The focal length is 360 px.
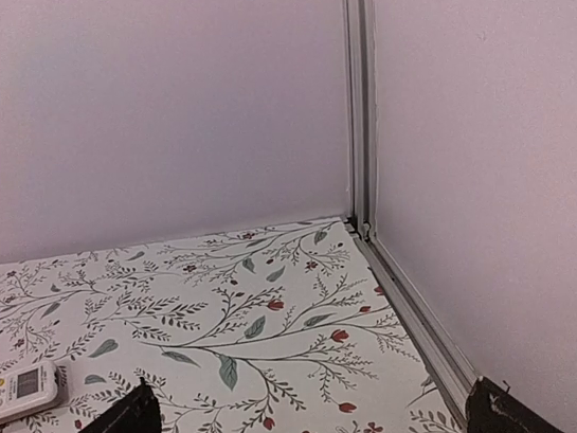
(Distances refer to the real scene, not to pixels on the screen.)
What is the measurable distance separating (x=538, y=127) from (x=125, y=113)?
44.5cm

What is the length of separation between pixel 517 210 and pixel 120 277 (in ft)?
1.371

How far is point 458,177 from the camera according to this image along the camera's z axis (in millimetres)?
286

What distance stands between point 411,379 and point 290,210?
1.042 feet

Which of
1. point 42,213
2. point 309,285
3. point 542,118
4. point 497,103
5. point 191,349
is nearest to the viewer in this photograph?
point 542,118

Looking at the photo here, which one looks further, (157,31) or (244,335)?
(157,31)

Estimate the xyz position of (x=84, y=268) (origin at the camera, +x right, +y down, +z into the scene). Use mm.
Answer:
(-276, 69, 431)

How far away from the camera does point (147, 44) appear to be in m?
0.393

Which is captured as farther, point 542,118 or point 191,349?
point 191,349

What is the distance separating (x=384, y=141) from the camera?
443 millimetres

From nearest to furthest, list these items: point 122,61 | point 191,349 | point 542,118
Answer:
1. point 542,118
2. point 191,349
3. point 122,61

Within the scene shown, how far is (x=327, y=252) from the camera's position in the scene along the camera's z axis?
42.2cm

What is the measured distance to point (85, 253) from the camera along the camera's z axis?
466 millimetres

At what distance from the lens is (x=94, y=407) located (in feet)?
0.780

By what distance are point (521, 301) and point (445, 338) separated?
0.094 metres

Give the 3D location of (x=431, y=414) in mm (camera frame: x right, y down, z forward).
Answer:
(100, 141, 216)

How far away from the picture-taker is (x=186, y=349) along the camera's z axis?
0.974ft

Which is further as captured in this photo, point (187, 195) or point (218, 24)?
point (187, 195)

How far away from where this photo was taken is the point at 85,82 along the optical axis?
0.395 m

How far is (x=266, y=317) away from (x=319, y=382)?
9.2 cm

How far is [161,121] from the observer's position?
17.18 inches

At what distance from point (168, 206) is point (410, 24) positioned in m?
0.380

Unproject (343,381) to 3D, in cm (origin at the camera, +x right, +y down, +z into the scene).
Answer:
(4.1, 12.6, 25.4)
